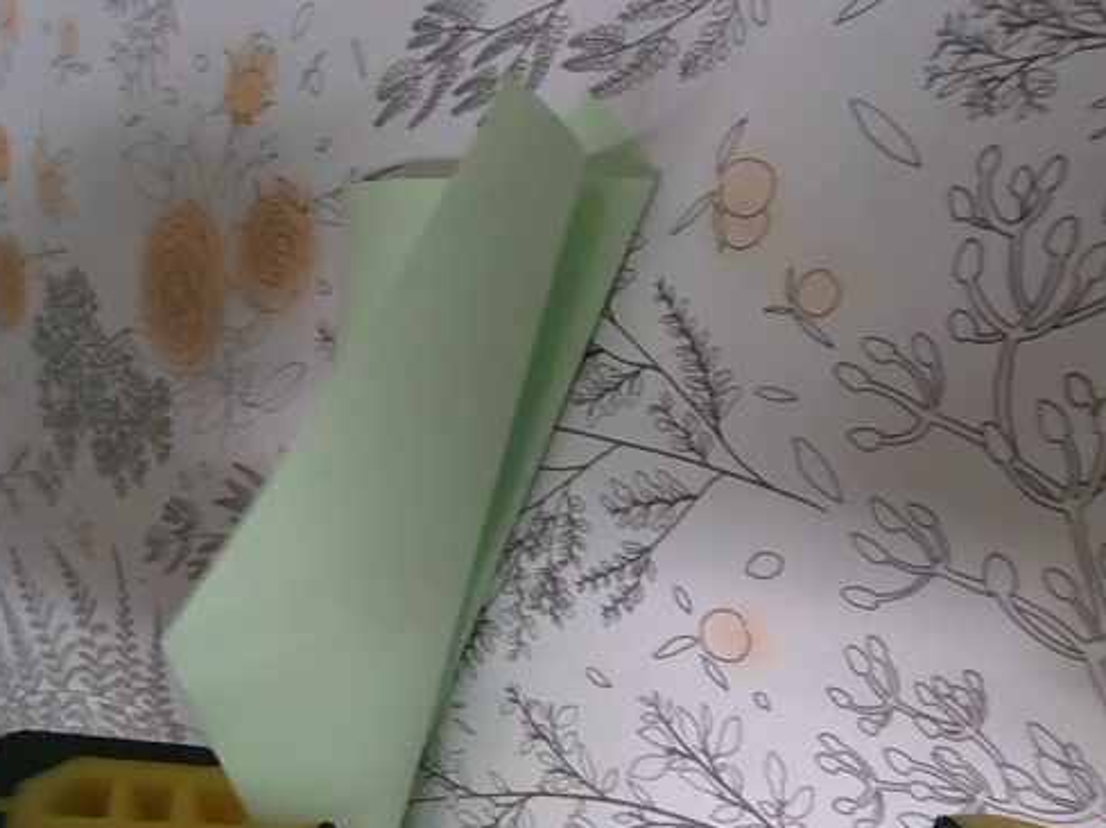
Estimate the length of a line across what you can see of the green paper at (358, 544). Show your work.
Actual span ≈ 13.0 cm
Endpoints: (253, 815), (532, 98)
Apparent span = sqrt((532 - 253)^2 + (815 - 98)^2) = 769 px
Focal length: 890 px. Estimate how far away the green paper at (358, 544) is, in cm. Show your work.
Distance = focal length * actual span / apparent span = 890 * 13.0 / 769 = 15.0 cm
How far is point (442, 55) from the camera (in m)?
0.167
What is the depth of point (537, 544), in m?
0.164
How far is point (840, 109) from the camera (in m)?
0.124
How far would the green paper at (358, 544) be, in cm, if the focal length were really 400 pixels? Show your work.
Distance = focal length * actual span / apparent span = 400 * 13.0 / 769 = 6.8 cm
